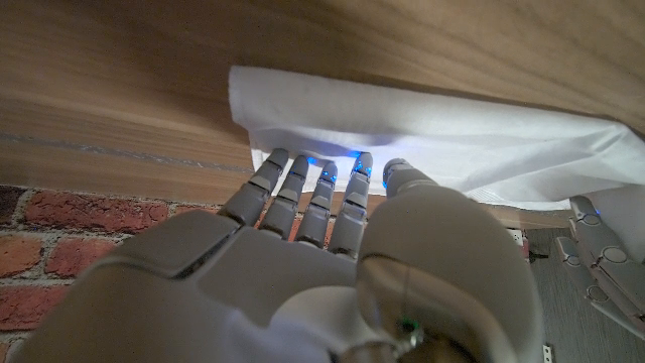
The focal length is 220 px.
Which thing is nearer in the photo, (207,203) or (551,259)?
(207,203)

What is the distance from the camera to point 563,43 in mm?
83

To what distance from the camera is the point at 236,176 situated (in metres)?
0.26

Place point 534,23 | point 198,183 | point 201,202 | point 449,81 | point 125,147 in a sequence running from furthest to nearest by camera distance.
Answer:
point 201,202 > point 198,183 > point 125,147 > point 449,81 > point 534,23

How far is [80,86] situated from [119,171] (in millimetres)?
189

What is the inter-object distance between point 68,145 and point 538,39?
32.1 centimetres

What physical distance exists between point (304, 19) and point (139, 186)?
0.36 meters

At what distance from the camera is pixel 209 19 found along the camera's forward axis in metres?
0.08

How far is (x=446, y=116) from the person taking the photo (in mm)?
118

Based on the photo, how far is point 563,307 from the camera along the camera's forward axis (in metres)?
1.48

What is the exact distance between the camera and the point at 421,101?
0.368ft

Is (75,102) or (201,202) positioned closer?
(75,102)

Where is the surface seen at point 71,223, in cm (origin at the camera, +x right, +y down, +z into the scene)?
(-42.7, 5.2, 37.4)

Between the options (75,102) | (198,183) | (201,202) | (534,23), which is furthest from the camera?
(201,202)

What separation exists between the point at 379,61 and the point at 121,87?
0.428 feet

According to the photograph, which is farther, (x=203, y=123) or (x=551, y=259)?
(x=551, y=259)

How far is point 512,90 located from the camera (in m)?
0.11

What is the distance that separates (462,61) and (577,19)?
0.03 m

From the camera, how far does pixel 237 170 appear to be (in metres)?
0.24

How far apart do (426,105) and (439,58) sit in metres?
0.03

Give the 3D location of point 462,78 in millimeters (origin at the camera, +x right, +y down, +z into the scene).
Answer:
(61, -46, 101)

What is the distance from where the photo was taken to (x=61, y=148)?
20.0cm

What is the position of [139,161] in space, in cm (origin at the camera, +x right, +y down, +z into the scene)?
(-18.9, -2.6, 22.6)
